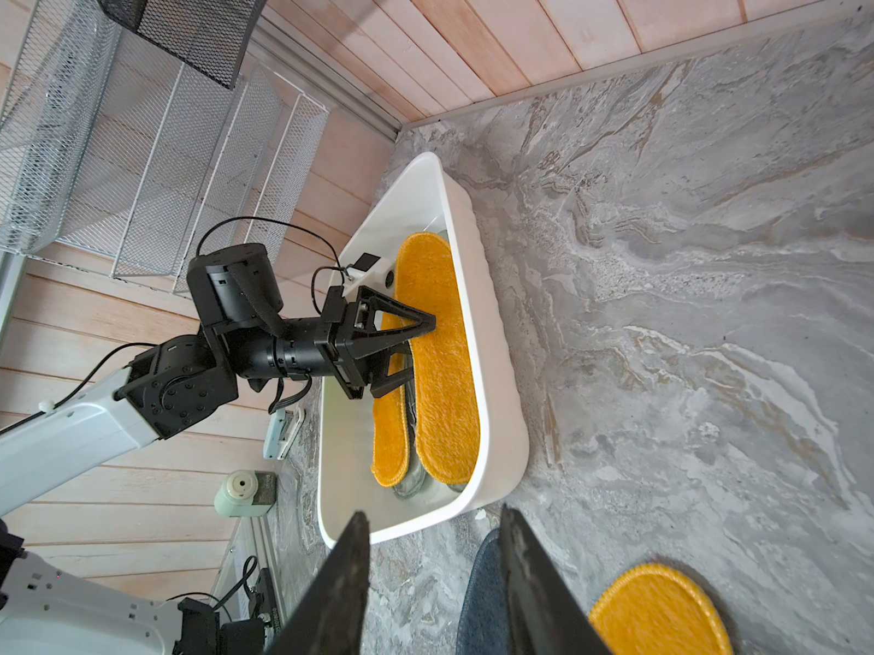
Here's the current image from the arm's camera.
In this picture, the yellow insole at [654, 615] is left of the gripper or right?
Right.

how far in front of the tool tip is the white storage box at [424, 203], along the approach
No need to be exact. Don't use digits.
Sixteen inches.

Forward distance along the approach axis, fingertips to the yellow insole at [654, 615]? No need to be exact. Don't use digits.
Two inches.

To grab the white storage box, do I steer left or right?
Left.

